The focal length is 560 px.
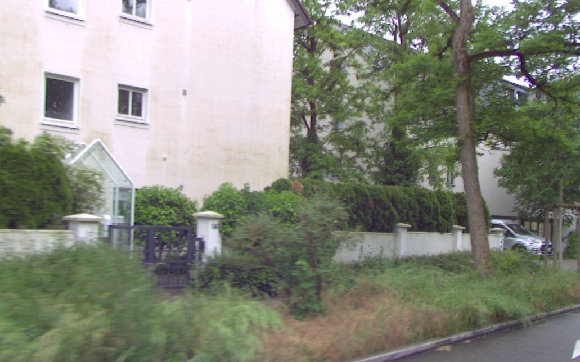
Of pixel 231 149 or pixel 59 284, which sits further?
pixel 231 149

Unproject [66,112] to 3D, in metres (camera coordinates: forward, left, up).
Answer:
(14.62, 6.03, 1.81)

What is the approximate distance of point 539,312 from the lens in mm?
9465

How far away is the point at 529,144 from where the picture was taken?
571 inches

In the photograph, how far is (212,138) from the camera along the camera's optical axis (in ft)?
54.7

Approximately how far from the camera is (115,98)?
17297 mm

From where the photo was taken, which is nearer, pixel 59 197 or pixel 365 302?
pixel 365 302

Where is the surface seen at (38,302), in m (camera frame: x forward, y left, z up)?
(5.13, 2.45, -1.13)

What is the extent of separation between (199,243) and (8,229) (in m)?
3.92

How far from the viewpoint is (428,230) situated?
1809 centimetres

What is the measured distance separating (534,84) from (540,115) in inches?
104

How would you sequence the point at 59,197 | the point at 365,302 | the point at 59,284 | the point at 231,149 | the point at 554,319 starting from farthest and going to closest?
the point at 231,149
the point at 554,319
the point at 59,197
the point at 365,302
the point at 59,284

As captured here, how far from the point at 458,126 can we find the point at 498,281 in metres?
3.64

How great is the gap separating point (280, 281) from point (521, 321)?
4181 mm

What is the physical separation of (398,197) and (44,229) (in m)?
11.1

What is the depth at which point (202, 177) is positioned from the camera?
16372mm

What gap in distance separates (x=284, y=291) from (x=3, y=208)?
4.46 metres

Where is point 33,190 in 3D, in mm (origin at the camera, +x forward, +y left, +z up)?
(8283, 3984, -135)

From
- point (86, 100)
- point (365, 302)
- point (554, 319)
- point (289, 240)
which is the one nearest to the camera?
point (289, 240)

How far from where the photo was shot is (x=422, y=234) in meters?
17.8

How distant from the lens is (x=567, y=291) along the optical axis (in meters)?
11.1

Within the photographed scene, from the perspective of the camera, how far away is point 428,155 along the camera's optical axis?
24.7 m
